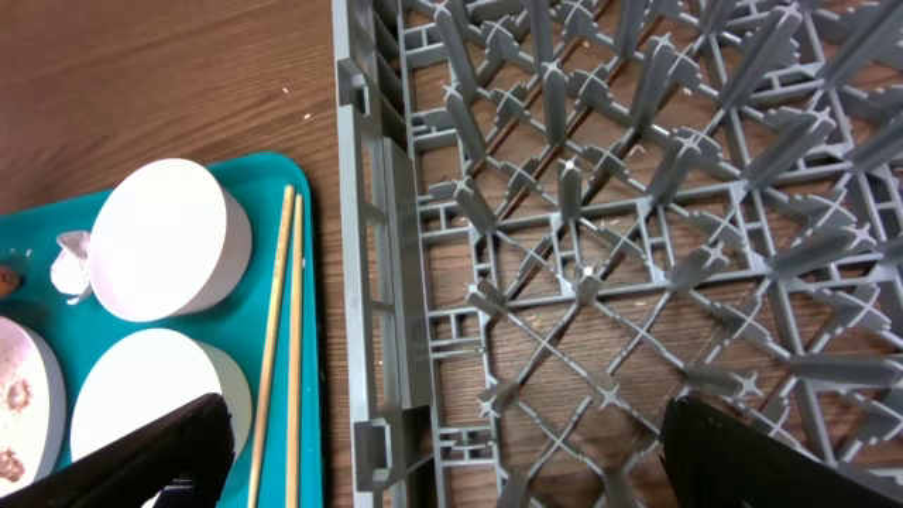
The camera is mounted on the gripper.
Along where the gripper points, the separation between its tips and the white bowl @ [171, 233] is 25.8 centimeters.
To line the gripper up with the white bowl @ [171, 233], it needs to move 21.9 centimeters to the left.
